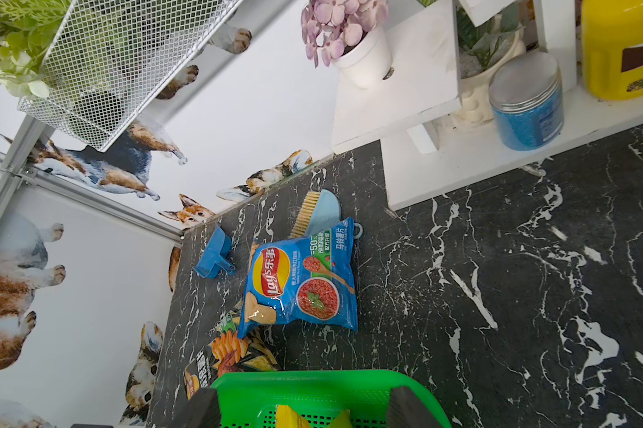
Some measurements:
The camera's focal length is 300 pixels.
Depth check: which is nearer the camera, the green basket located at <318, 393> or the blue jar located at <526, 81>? The blue jar.
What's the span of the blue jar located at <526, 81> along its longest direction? 99 millimetres.
